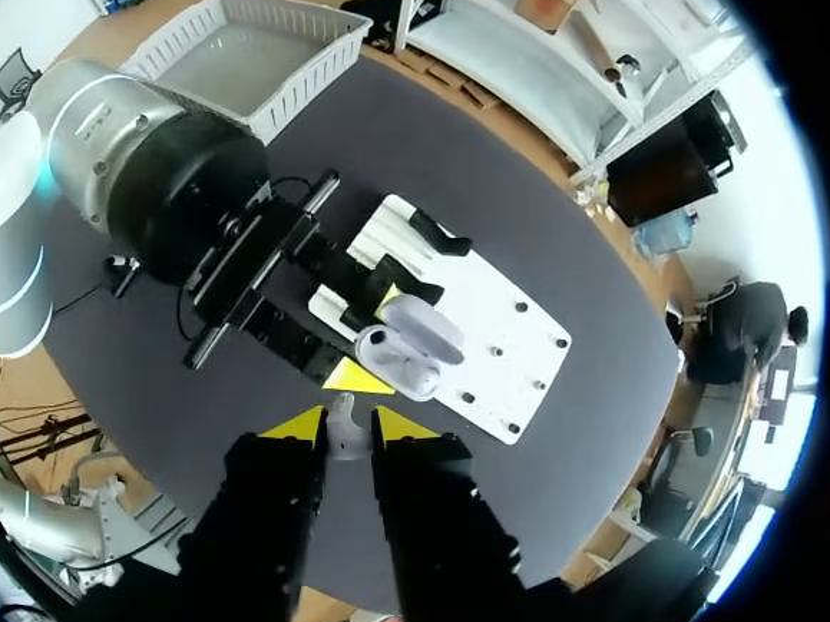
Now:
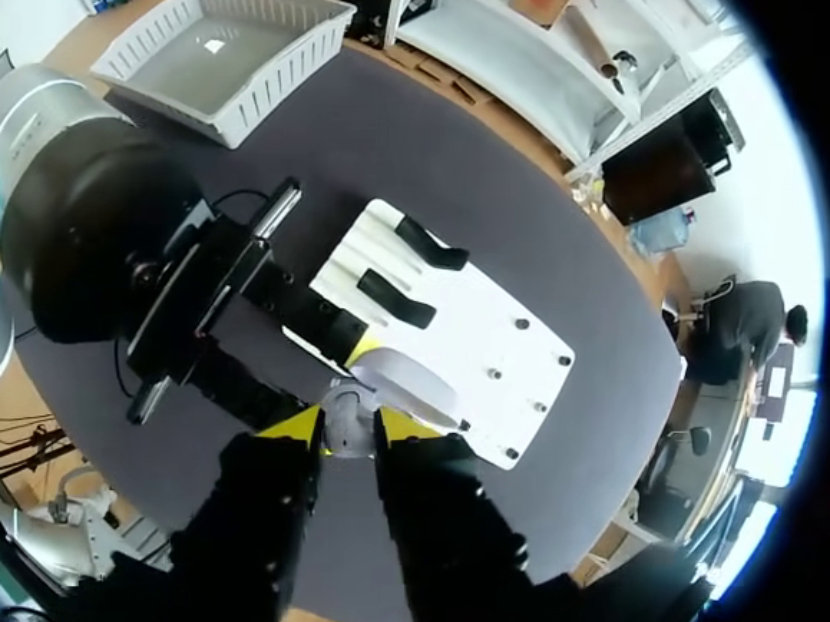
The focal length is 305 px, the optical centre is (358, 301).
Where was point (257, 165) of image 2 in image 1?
[286, 162]
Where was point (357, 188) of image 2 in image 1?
[375, 185]
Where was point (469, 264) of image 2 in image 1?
[472, 251]
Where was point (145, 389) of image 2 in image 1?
[205, 333]
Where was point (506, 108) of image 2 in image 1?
[513, 111]
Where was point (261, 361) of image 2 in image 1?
hidden
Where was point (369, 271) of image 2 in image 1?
[386, 256]
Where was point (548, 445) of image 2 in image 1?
[547, 424]
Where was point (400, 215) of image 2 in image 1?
[413, 209]
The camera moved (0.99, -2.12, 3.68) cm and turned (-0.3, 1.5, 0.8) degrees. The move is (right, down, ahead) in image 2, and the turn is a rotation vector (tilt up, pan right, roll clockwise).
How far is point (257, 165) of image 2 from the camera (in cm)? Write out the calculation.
Same point in image 1: (286, 162)
Lens distortion: too large to triangulate
Estimated depth ~ 28.6 cm
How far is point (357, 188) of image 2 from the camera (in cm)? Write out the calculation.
Same point in image 1: (375, 185)
Lens distortion: small
Corrected for the turn = (375, 185) rotated by (0.3, -1.5, -0.8) degrees = (365, 183)
Shift in x = 365 - 357 = 8 px, too small to triangulate
Estimated depth ~ 29.2 cm
